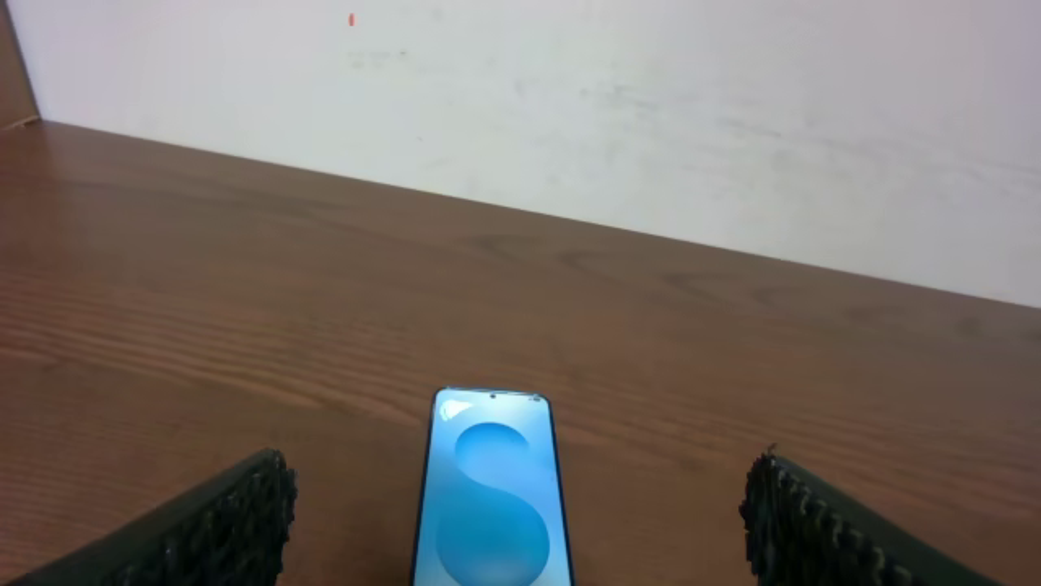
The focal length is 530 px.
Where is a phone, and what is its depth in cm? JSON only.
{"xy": [493, 521], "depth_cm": 26.7}
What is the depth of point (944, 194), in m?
0.59
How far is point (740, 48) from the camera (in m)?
0.53
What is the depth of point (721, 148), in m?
0.58
